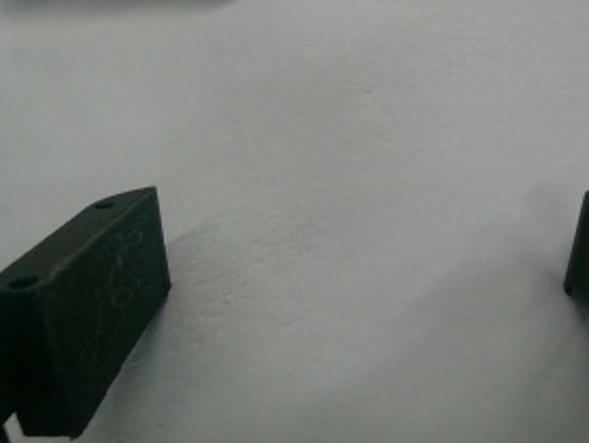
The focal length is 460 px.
1. Looking at this photo, is the point at (183, 20) farther from the camera than the point at (492, 197)? Return a boolean.
true
2. How far into the scene is the point at (532, 75), counting from the camera in cm? No need to be exact. Answer in a sentence.
The point at (532, 75) has a depth from the camera of 12 centimetres.
3. Depth estimate for the point at (30, 390), please. (Unit: cm) No need to be exact. Answer in a sentence.
Along the camera's viewing axis, the point at (30, 390) is 6 centimetres out.
4. the depth at the point at (447, 312) in cm? No need to be exact. Answer in a sentence.
The distance between the lens and the point at (447, 312) is 10 centimetres.
5. I'd like the distance from the camera to the point at (266, 77). (Unit: cm) No need to be exact. Answer in a sentence.
The scene depth at the point at (266, 77) is 12 centimetres.
